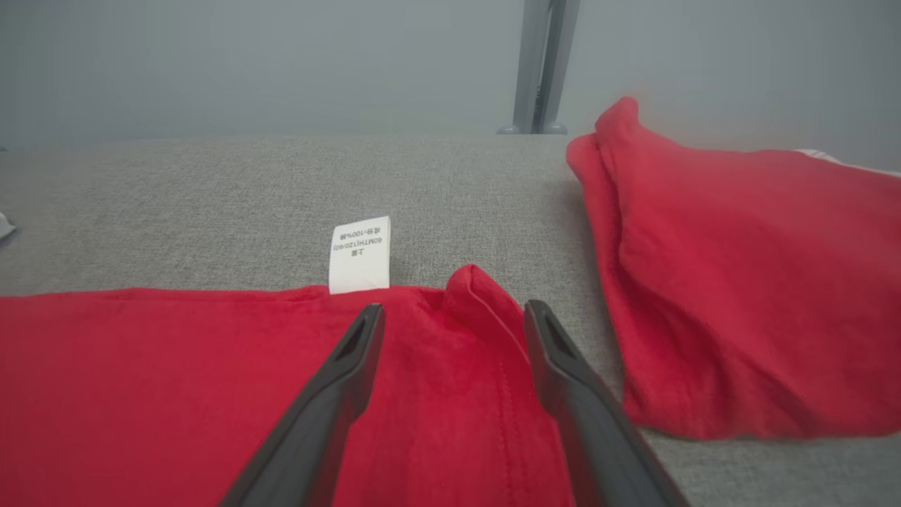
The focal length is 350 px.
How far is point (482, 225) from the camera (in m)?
0.194
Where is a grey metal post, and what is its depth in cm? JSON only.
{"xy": [541, 63], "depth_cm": 49.7}
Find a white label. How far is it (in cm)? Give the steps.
Pixel: (359, 255)
Edge pixels: (359, 221), (359, 290)
Span in the image = 290 - 221 = 69 px
Actual span ≈ 2.9 cm
Distance = focal length * actual span / span in the image = 350 * 2.9 / 69 = 14.7 cm
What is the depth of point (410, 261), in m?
0.175
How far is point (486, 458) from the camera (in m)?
0.107
